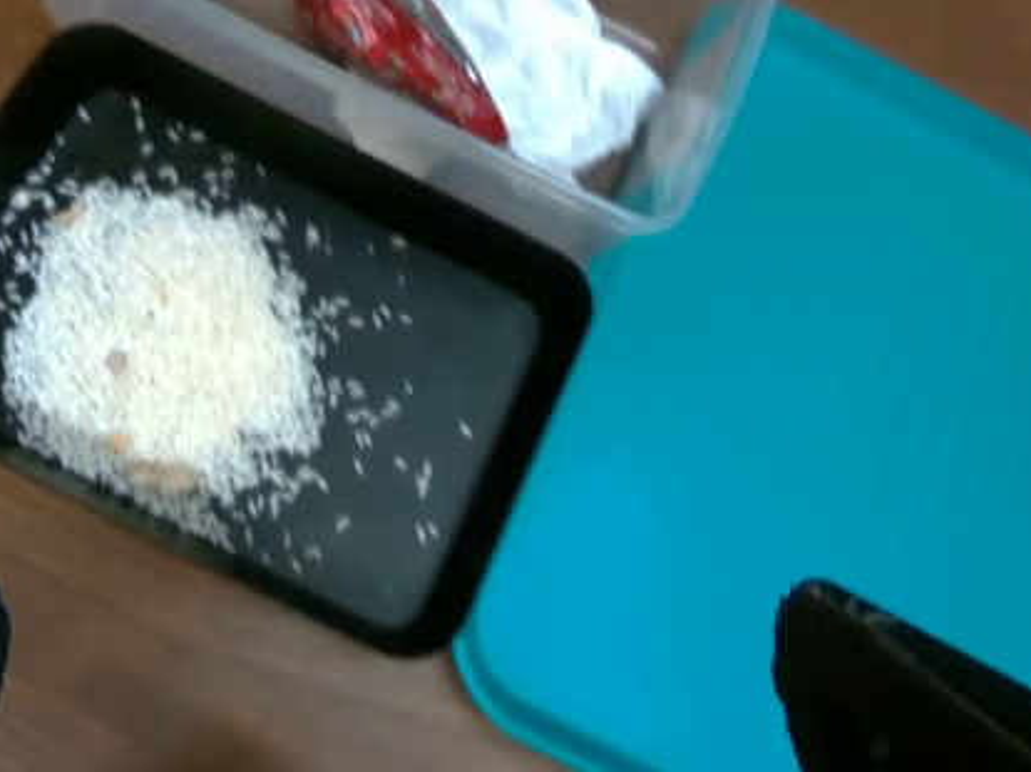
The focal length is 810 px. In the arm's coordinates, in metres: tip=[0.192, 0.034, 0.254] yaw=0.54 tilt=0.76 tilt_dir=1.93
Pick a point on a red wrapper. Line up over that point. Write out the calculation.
Red wrapper: at (368, 11)
Going straight down, the gripper lands at: (283, 580)
Offset right in the picture: about 0.025 m
Offset up in the picture: about 0.257 m
Picture right, in the arm's axes = (cos(yaw), sin(yaw)) = (cos(0.54), sin(0.54)) = (0.858, 0.514)
Picture up, in the arm's axes = (-sin(yaw), cos(yaw)) = (-0.514, 0.858)
Move = offset right * picture right + offset up * picture up = 0.025 * (0.858, 0.514) + 0.257 * (-0.514, 0.858) = (-0.111, 0.233) m
New position = tip + move = (0.192, 0.034) + (-0.111, 0.233) = (0.081, 0.267) m
Distance to move = sqrt((-0.111)^2 + 0.233^2) = 0.258 m
Already lined up (within 0.02 m)? 0.258 >= 0.02, so no
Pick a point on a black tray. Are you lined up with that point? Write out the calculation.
Black tray: at (428, 259)
Going straight down, the gripper lands at: (283, 580)
Offset right in the picture: about 0.062 m
Offset up in the picture: about 0.150 m
Picture right, in the arm's axes = (cos(yaw), sin(yaw)) = (cos(0.54), sin(0.54)) = (0.858, 0.514)
Picture up, in the arm's axes = (-sin(yaw), cos(yaw)) = (-0.514, 0.858)
Move = offset right * picture right + offset up * picture up = 0.062 * (0.858, 0.514) + 0.150 * (-0.514, 0.858) = (-0.024, 0.161) m
New position = tip + move = (0.192, 0.034) + (-0.024, 0.161) = (0.168, 0.195) m
Distance to move = sqrt((-0.024)^2 + 0.161^2) = 0.163 m
Lined up (within 0.02 m)? 0.163 >= 0.02, so no
